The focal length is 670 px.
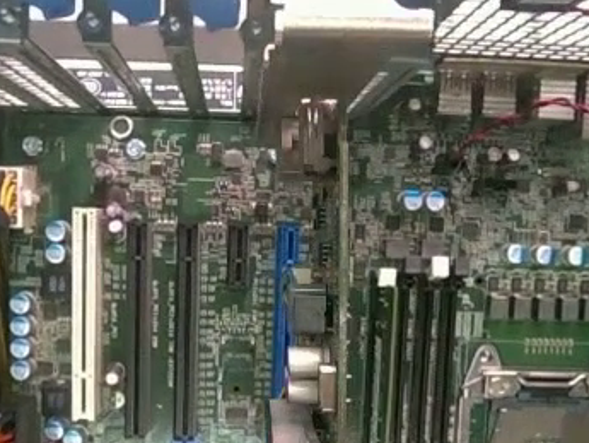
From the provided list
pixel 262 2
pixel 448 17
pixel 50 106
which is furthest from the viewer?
pixel 50 106

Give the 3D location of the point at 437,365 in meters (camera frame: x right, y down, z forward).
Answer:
(0.061, 0.062, 0.286)

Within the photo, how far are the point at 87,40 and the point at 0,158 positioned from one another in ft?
0.41

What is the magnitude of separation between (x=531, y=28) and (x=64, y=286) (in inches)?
7.69

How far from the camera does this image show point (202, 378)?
0.914 ft

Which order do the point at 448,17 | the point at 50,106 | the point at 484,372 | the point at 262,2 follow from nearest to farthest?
the point at 262,2 → the point at 448,17 → the point at 50,106 → the point at 484,372

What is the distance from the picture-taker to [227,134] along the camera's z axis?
0.28 meters

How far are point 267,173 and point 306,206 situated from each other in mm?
21

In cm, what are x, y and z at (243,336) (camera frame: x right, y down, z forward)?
(-2.2, 4.8, 28.1)

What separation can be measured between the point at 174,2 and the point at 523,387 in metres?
0.22

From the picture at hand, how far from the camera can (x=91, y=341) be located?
262 millimetres

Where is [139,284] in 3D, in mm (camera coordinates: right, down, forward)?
(-63, 26, 271)

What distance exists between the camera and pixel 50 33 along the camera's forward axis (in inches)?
6.93

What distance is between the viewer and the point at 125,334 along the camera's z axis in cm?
27.6

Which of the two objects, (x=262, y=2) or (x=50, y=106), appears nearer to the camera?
(x=262, y=2)

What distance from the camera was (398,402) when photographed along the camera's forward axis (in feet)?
0.93

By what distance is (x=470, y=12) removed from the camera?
0.671ft

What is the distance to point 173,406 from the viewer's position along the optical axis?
27.7 centimetres

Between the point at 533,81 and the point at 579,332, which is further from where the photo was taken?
the point at 579,332

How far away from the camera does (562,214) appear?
0.29 m

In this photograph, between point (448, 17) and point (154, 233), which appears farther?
point (154, 233)

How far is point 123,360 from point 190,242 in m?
0.06

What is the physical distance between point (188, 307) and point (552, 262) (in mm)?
155
